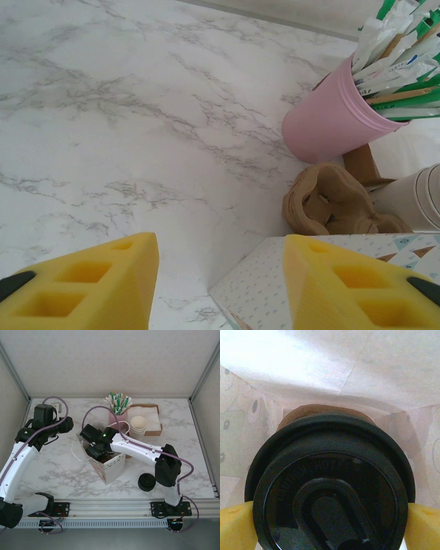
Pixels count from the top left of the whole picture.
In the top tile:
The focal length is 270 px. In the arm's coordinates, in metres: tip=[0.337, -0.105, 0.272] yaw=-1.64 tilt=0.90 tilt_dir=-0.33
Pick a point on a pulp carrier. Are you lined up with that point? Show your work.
Pulp carrier: pixel (330, 202)
Spot straight below the gripper: (157, 256)
Gap right in the image ~ 0.234 m
Gap up in the image ~ 0.078 m
Image right, in the arm's axes = (cos(yaw), sin(yaw)) = (cos(-1.64), sin(-1.64)) = (-0.069, -0.998)
Image up, in the arm's axes = (-sin(yaw), cos(yaw)) = (0.998, -0.069)
Move = gap right * image right + gap up * image up = 0.234 * (-0.069, -0.998) + 0.078 * (0.998, -0.069) = (0.062, -0.239) m
Goal = tip + move = (0.337, -0.105) + (0.062, -0.239) = (0.399, -0.344) m
Distance to move = sqrt(0.062**2 + (-0.239)**2) = 0.247 m
Lined up (within 0.02 m)? 0.247 >= 0.02, so no
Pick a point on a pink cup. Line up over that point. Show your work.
Pink cup: pixel (330, 126)
Spot straight below the gripper: (157, 256)
Gap right in the image ~ 0.198 m
Gap up in the image ~ 0.163 m
Image right, in the arm's axes = (cos(yaw), sin(yaw)) = (cos(-1.64), sin(-1.64)) = (-0.069, -0.998)
Image up, in the arm's axes = (-sin(yaw), cos(yaw)) = (0.998, -0.069)
Move = gap right * image right + gap up * image up = 0.198 * (-0.069, -0.998) + 0.163 * (0.998, -0.069) = (0.149, -0.209) m
Goal = tip + move = (0.337, -0.105) + (0.149, -0.209) = (0.486, -0.314) m
Distance to move = sqrt(0.149**2 + (-0.209)**2) = 0.257 m
Lined up to begin with (within 0.02 m)? 0.257 >= 0.02, so no
